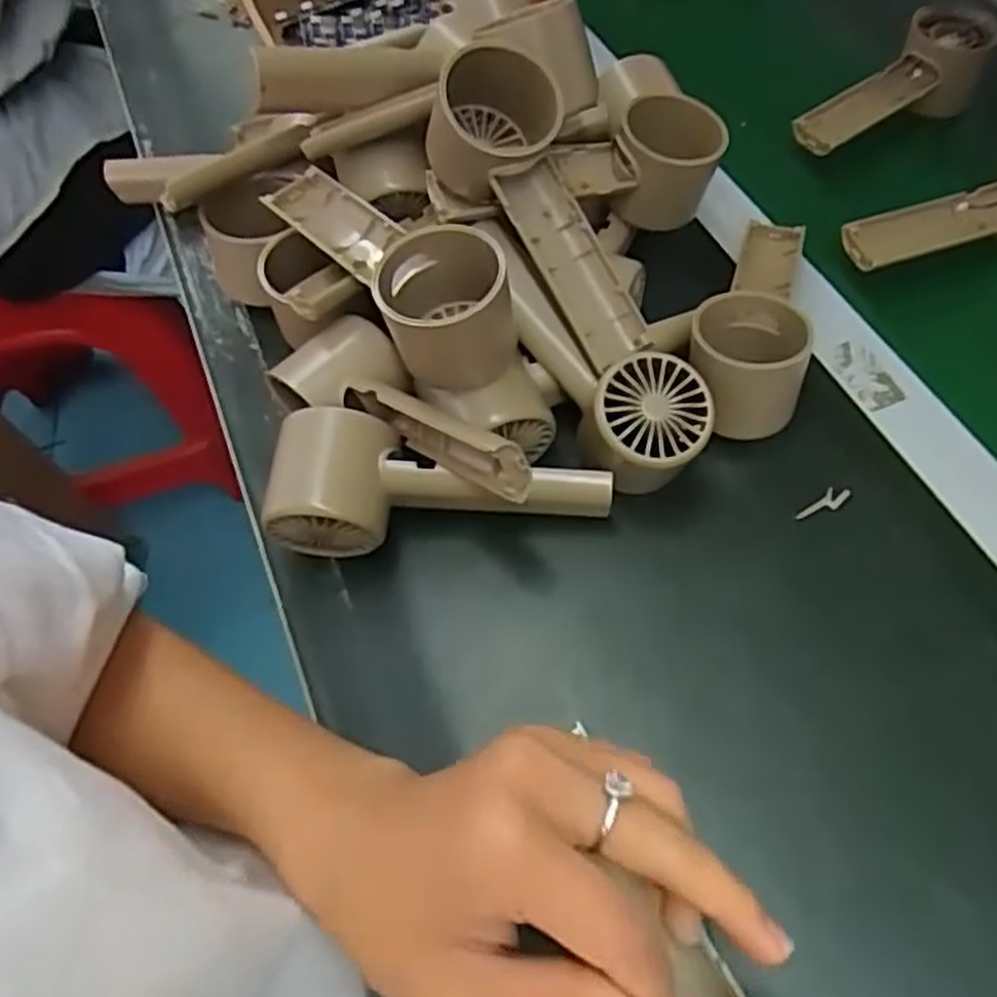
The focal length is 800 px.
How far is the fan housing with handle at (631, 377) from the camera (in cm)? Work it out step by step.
Opposite edges: (549, 153), (667, 482)
Physical size ≈ 16.9 cm
Apparent size = sqrt((667 - 549)^2 + (482 - 153)^2) = 350 px
Distance from the camera = focal length * physical size / apparent size = 800 * 16.9 / 350 = 38.6 cm
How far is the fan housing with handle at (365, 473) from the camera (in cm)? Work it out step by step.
Opposite edges: (276, 441), (607, 516)
Physical size ≈ 15.7 cm
Apparent size = sqrt((607 - 276)^2 + (516 - 441)^2) = 339 px
Distance from the camera = focal length * physical size / apparent size = 800 * 15.7 / 339 = 37.1 cm
